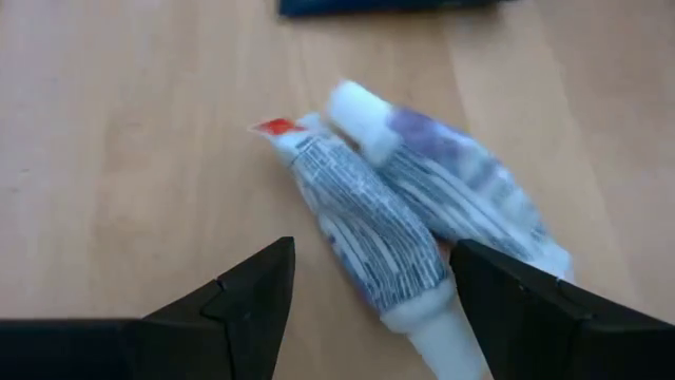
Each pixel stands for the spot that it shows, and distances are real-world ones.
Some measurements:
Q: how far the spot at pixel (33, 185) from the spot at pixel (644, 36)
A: 10.4in
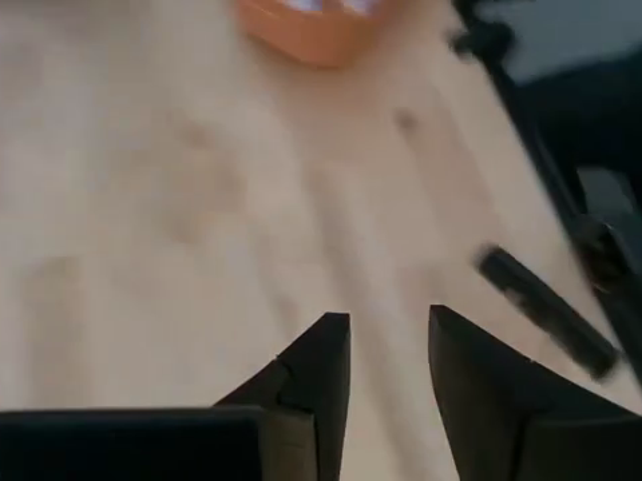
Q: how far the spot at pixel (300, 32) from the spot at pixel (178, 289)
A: 8.6in
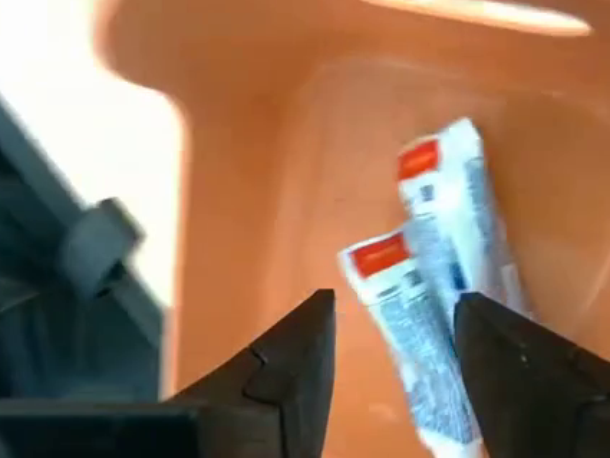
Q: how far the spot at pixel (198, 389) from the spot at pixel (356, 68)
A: 4.9in
